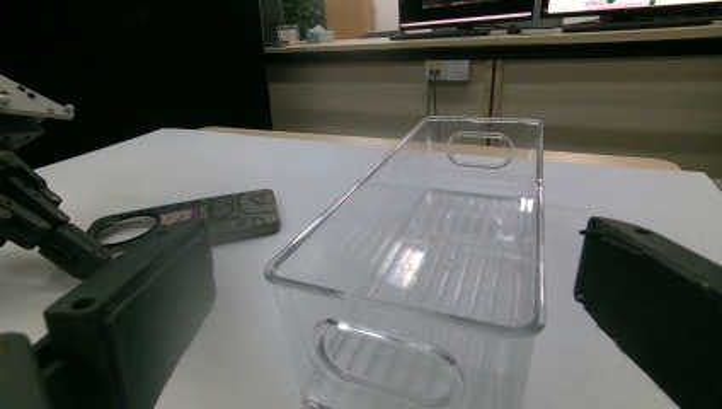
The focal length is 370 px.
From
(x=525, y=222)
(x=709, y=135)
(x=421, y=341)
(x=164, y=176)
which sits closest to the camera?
(x=421, y=341)

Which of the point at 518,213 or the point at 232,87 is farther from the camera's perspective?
the point at 232,87

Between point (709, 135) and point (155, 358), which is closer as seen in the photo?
point (155, 358)

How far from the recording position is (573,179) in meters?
0.37

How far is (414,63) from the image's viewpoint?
4.902ft

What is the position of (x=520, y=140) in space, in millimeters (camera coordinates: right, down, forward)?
(137, -54, 316)

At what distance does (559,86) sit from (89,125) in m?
1.55

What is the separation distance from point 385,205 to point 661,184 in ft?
0.91

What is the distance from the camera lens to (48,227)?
251mm

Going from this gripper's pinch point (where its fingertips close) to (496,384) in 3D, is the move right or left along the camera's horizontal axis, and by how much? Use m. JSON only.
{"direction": "right", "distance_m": 0.036}

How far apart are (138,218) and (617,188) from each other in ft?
1.48

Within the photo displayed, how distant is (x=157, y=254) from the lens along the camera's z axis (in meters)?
0.07

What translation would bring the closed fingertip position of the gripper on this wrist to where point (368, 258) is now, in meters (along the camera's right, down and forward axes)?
(-0.003, 0.029, 0.127)

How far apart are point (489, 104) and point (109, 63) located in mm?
1317

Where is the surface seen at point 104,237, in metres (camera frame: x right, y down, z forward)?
(-0.229, 0.031, 0.328)

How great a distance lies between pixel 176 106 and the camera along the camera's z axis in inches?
52.71

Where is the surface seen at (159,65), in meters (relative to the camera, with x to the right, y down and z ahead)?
(-0.697, -0.478, 1.274)

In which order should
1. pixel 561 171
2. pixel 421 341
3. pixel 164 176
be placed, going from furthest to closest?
1. pixel 164 176
2. pixel 561 171
3. pixel 421 341

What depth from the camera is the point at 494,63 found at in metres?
1.38

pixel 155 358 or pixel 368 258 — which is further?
pixel 368 258

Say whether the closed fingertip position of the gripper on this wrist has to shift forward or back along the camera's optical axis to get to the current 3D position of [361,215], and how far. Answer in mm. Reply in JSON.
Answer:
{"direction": "forward", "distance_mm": 109}

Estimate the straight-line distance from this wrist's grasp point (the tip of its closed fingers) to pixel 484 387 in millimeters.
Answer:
65

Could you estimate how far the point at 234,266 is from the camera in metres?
0.28

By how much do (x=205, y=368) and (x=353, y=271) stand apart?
94mm

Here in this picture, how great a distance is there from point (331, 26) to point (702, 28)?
1769 mm

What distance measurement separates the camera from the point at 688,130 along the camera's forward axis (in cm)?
124.5

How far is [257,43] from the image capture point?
135.9 cm
